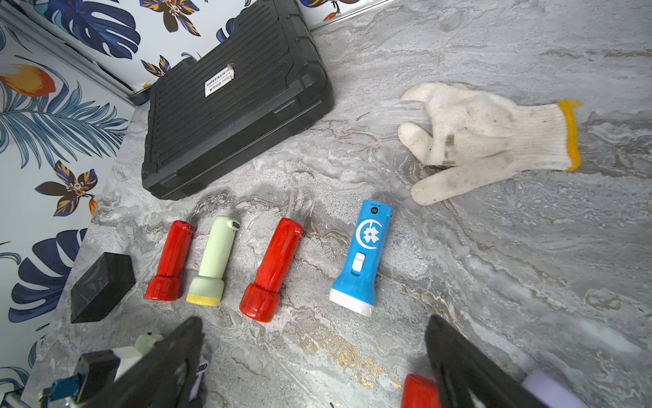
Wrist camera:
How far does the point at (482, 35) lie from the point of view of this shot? 0.321 m
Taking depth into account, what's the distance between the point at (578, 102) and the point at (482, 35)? 0.148 m
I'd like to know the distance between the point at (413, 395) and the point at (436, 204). 0.180 m
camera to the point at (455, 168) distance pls 0.261 m
